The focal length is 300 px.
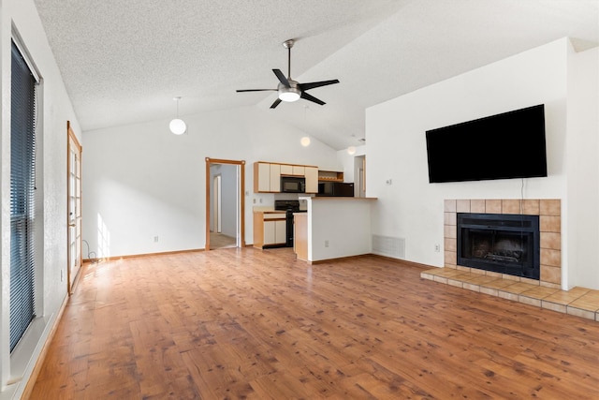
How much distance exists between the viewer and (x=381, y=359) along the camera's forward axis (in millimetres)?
2100

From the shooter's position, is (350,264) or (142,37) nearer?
(142,37)

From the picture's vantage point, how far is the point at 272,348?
2.27m

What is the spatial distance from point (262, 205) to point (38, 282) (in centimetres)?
535

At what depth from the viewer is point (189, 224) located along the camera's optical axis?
257 inches

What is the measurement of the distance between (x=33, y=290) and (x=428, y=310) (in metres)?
3.43

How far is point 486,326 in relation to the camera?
2.64 m

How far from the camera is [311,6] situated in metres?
2.91

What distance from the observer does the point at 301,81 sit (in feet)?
18.7

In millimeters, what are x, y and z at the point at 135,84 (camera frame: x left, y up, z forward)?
(2024, 1419, 3729)

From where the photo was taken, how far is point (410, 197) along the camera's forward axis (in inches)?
204

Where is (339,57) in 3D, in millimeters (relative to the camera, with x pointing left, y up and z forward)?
(-611, 2186, 4648)

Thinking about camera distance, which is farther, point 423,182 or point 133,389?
point 423,182

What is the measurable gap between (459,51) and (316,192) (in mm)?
4788

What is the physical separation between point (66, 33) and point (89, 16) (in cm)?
37

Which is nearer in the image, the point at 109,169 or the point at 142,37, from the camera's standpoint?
the point at 142,37

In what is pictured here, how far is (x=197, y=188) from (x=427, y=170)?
4.64 metres

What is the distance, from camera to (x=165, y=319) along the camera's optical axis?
2.83 metres

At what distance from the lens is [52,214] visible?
2.68 m

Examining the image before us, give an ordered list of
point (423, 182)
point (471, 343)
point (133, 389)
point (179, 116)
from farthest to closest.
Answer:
point (179, 116) > point (423, 182) > point (471, 343) > point (133, 389)

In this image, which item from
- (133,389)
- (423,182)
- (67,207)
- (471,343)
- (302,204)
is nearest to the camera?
(133,389)

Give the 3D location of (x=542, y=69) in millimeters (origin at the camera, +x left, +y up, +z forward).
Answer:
(-2857, 1530, 3559)

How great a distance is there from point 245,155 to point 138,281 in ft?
12.9
